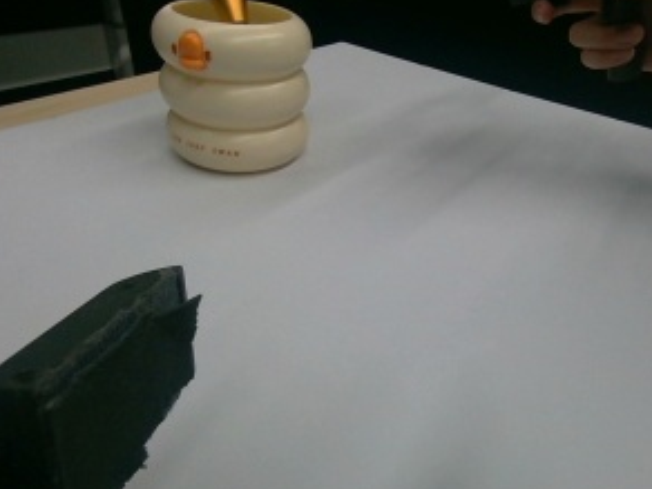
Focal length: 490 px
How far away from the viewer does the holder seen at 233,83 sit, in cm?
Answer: 31.5 centimeters
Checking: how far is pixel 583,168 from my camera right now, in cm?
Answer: 40.4 centimeters
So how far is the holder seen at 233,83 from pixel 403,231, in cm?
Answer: 14.2 centimeters
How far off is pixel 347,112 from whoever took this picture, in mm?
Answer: 468 millimeters
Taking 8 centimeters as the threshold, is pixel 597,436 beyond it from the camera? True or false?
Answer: True
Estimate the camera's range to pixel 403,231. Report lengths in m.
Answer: 0.308 meters
